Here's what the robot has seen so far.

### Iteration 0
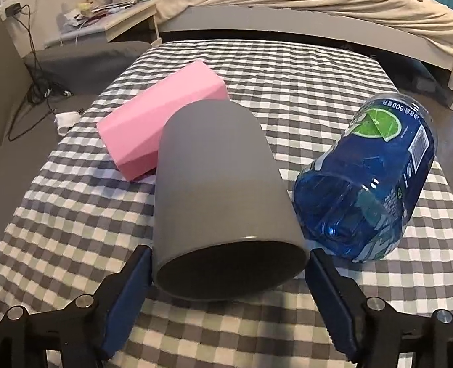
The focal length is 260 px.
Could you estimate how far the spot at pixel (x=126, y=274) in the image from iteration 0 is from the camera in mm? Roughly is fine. 86
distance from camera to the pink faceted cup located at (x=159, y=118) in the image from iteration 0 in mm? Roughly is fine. 167

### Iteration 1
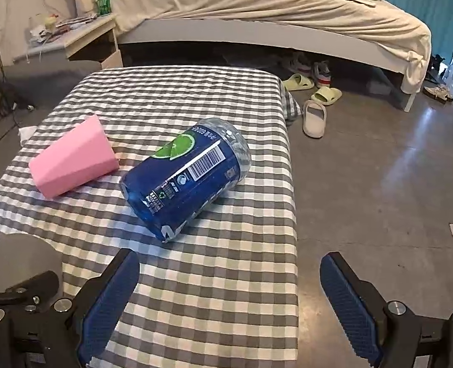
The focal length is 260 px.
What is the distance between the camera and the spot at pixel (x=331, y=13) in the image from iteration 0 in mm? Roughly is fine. 1000

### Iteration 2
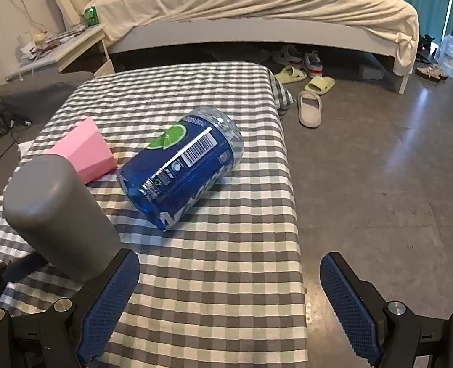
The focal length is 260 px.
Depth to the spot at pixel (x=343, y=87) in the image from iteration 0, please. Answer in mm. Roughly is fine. 278
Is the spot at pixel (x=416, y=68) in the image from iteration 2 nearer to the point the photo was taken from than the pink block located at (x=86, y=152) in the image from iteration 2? Nope
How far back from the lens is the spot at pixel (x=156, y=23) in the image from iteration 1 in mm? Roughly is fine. 1197
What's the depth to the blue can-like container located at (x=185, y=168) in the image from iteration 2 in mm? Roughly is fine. 208
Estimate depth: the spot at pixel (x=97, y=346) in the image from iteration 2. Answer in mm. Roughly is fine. 65
